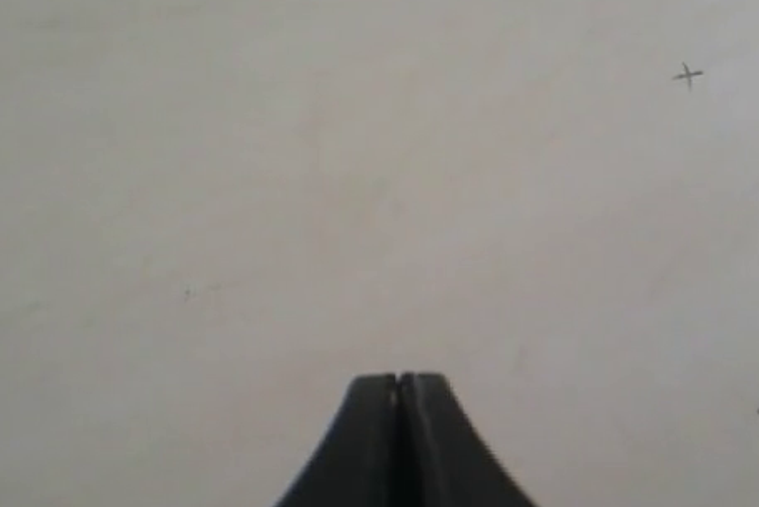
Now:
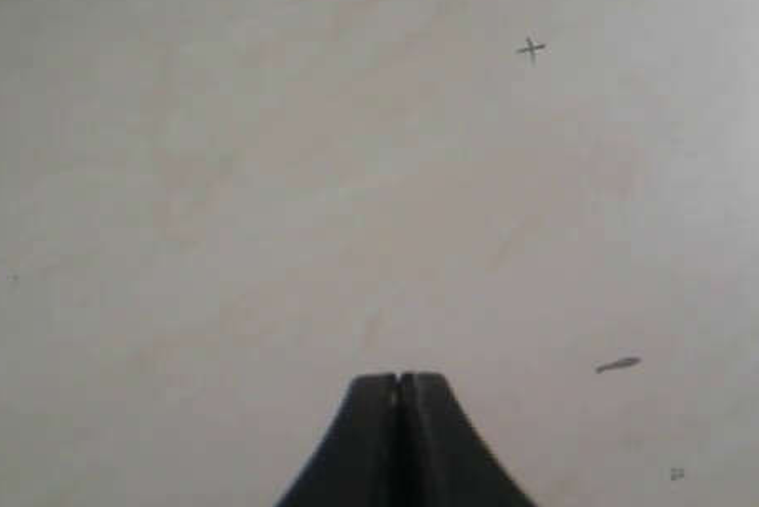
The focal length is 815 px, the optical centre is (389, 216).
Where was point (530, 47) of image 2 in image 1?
[687, 73]
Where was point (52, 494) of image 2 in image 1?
[217, 499]
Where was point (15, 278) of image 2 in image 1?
[186, 290]
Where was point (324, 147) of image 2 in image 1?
[475, 172]
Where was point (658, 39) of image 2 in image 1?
out of view
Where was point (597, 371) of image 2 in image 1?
[758, 411]
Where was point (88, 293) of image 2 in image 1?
[252, 307]
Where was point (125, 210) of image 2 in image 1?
[286, 229]
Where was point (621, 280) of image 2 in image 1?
out of view
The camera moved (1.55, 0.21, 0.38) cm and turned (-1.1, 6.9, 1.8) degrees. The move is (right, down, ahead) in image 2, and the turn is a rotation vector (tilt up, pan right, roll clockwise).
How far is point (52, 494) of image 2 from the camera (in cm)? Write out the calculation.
In image 1: (217, 499)
Lens distortion: small
Corrected for the turn = (217, 499) rotated by (1.1, -6.9, -1.8) degrees = (122, 497)
Shift in x = 122 - 52 = 70 px
Pixels from centre = 122 - 389 = -267 px
Depth = (focal length * move right - pixels from centre * move ahead) / shift = (815 * 1.55 - (-267) * 0.38) / 70 = (1263.25 - (-101.46)) / 70 = 1364.71 / 70 = 19.5 cm
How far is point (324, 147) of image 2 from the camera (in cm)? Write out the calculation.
In image 1: (475, 172)
Lens distortion: small
Corrected for the turn = (475, 172) rotated by (1.1, -6.9, -1.8) degrees = (375, 155)
Shift in x = 375 - 324 = 51 px
Pixels from centre = 375 - 389 = -14 px
Depth = (focal length * move right - pixels from centre * move ahead) / shift = (815 * 1.55 - (-14) * 0.38) / 51 = (1263.25 - (-5.32)) / 51 = 1268.57 / 51 = 24.9 cm
